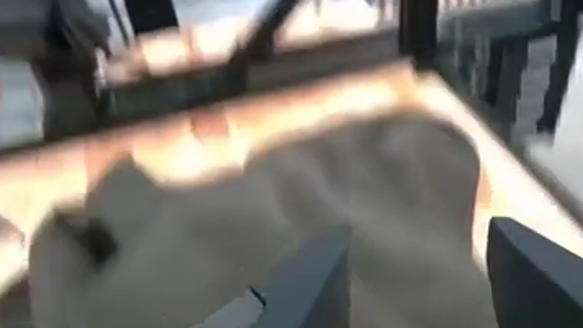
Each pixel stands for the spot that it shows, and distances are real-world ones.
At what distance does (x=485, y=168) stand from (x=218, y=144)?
25.3 centimetres

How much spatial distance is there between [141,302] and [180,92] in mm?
346

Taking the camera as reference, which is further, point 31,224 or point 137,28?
point 137,28

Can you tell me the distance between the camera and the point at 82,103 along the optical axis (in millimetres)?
542

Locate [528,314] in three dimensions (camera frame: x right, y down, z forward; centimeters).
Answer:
(3.8, 2.4, 8.1)

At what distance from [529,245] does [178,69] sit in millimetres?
548

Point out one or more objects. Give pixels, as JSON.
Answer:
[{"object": "beige-tan garment", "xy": [275, 212]}]

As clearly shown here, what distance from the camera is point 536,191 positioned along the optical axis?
16.94 inches

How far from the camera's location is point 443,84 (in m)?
0.565

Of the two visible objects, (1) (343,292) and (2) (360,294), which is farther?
(2) (360,294)

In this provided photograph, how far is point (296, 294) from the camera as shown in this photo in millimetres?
72

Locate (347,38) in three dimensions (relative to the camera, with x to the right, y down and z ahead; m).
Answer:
(0.067, -0.149, 0.621)

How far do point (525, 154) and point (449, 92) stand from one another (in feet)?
0.384

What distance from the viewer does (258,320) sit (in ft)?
0.215

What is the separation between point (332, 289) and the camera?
78mm

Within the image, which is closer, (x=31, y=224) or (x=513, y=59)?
(x=31, y=224)

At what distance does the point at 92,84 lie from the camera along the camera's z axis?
53.6cm

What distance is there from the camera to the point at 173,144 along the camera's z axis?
0.531 metres
